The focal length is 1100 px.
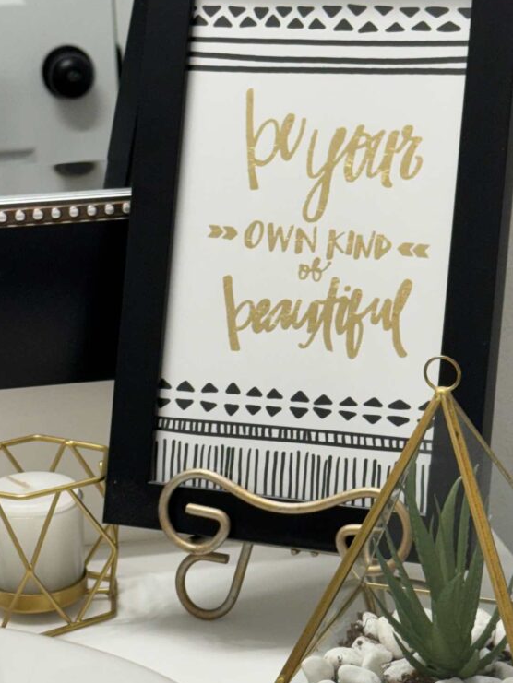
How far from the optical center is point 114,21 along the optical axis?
664 millimetres

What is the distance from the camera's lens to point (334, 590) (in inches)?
19.3

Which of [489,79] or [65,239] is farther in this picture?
[65,239]

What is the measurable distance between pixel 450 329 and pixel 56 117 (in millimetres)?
275

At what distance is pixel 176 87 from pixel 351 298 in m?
0.15

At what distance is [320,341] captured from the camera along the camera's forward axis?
594 millimetres

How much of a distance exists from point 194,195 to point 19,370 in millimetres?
170

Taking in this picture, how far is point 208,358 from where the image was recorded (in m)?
0.61

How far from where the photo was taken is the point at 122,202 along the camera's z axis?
672mm

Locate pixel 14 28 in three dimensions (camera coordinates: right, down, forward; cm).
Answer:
(-14, -19, 66)

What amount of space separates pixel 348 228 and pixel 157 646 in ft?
0.81

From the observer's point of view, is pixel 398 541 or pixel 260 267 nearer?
pixel 398 541

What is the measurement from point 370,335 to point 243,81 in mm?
158

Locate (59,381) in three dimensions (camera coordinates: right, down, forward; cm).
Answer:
(-13, 3, 70)

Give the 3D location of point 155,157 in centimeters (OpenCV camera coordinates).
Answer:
(-6, -10, 62)

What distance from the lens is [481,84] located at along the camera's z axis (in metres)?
0.57

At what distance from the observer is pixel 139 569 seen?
0.69m

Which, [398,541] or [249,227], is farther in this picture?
[249,227]

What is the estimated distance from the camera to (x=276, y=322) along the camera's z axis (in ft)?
1.97

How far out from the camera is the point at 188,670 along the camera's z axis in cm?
57

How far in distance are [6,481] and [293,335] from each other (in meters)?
0.19
